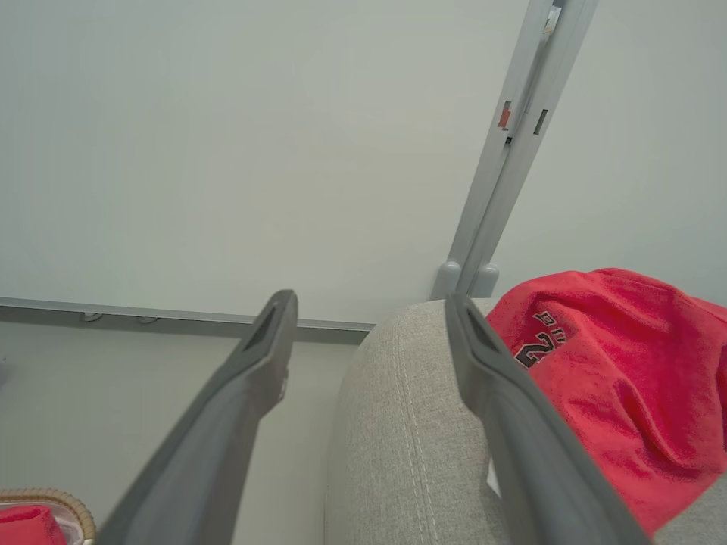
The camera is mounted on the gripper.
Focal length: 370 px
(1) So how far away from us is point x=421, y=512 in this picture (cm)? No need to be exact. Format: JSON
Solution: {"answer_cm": 22}
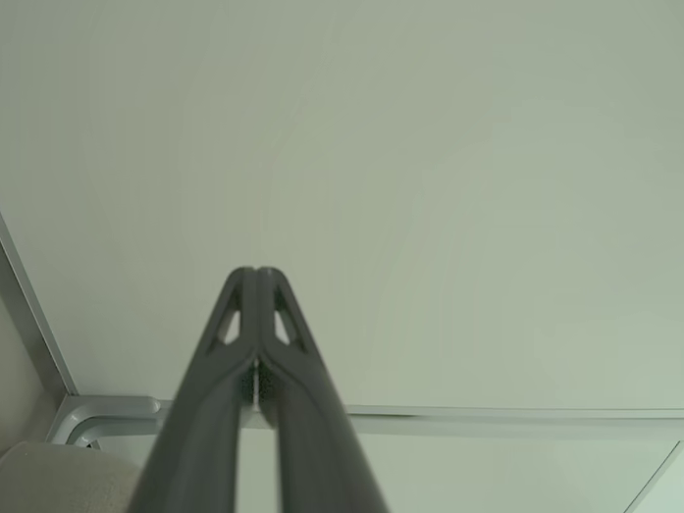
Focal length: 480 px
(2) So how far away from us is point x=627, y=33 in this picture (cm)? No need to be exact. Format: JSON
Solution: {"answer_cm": 53}
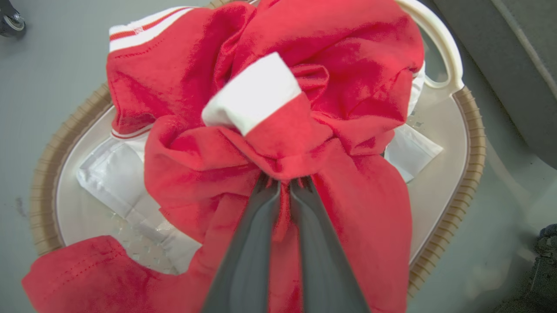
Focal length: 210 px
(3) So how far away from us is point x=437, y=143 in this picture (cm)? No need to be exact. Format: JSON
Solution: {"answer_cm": 20}
